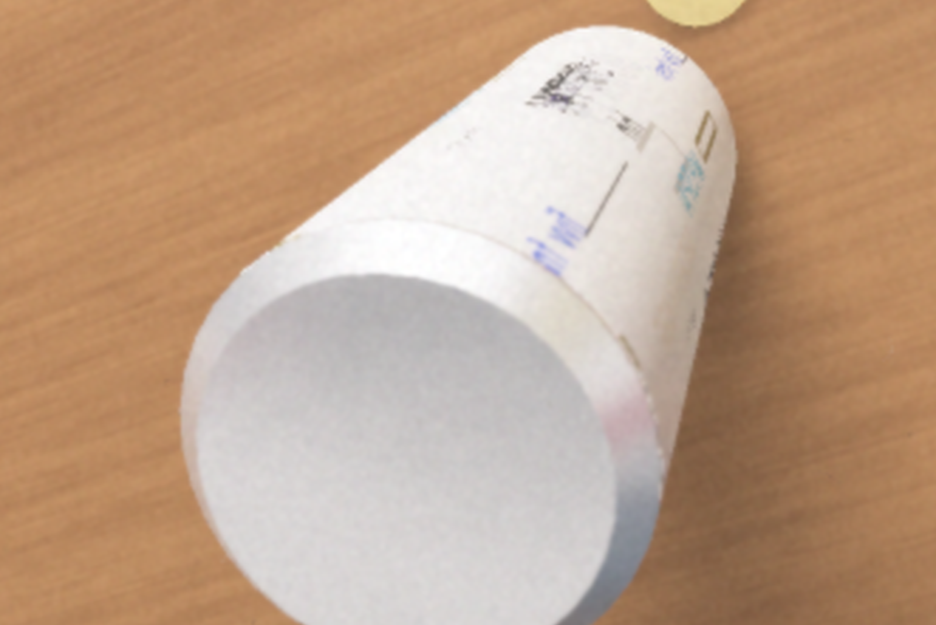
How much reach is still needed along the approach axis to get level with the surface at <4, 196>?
Close to 141mm.

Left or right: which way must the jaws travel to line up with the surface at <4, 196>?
Should be left.

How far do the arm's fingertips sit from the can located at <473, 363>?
approx 3mm

